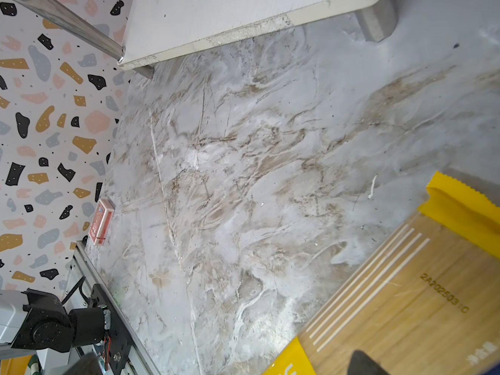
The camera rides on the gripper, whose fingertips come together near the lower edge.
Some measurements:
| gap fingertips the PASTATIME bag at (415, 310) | 13cm |
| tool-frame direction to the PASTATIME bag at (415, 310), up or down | down |
